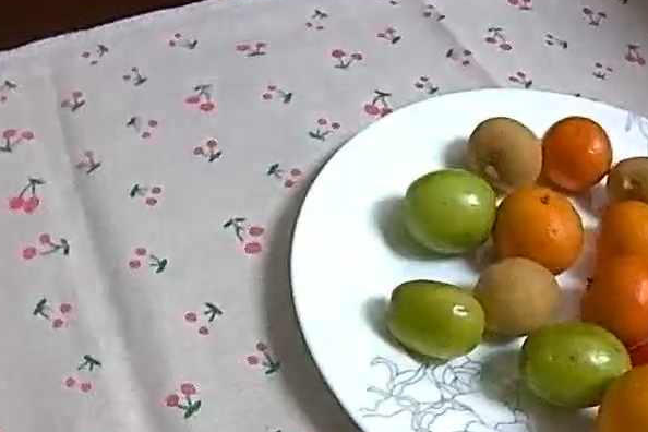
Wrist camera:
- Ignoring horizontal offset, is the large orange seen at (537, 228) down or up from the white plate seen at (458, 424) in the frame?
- up
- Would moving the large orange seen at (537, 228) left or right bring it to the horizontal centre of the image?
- left
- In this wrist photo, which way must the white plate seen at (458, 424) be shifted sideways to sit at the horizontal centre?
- left
